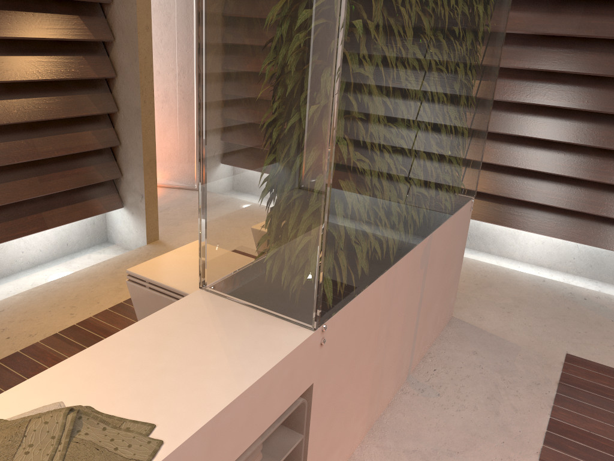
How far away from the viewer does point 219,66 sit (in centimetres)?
117

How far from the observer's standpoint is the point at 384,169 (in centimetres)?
136

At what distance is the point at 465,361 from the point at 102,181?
7.09 feet

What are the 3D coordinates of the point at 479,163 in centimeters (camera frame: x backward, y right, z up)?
(-231, 75, 29)

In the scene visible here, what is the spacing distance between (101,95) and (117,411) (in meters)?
2.39

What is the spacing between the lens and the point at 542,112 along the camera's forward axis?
3121 millimetres

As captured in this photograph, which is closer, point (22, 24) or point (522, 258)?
point (22, 24)

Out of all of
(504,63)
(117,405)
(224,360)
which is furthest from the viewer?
(504,63)

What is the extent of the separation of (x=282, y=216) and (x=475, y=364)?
1418 millimetres

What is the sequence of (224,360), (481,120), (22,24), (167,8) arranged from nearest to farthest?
(224,360), (481,120), (22,24), (167,8)

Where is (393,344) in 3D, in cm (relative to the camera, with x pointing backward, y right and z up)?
(-182, 29, -39)

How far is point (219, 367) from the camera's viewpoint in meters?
1.08

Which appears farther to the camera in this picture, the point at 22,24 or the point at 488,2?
the point at 22,24

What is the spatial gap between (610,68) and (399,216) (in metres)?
2.04

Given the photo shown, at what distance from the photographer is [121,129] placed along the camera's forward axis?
9.97ft

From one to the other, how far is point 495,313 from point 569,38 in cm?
160

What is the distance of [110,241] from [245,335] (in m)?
2.45

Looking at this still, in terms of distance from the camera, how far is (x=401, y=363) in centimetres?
198

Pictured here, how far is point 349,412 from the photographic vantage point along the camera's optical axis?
159 centimetres

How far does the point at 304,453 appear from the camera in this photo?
1.38 metres

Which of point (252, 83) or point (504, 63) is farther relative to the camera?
point (504, 63)

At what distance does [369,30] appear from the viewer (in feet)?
3.63

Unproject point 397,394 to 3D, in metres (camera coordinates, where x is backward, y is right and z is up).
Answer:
(-2.01, 0.34, -0.62)
